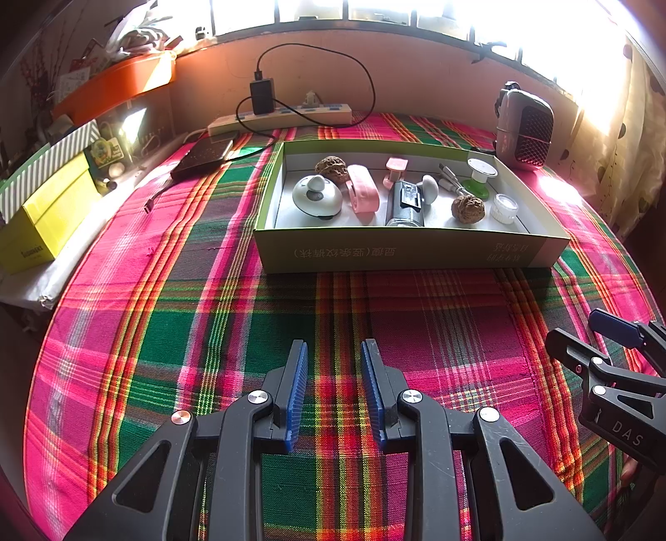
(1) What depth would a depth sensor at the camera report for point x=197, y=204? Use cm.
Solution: 22.4 cm
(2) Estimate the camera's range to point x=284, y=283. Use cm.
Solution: 15.8 cm
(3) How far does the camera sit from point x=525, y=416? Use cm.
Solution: 9.7 cm
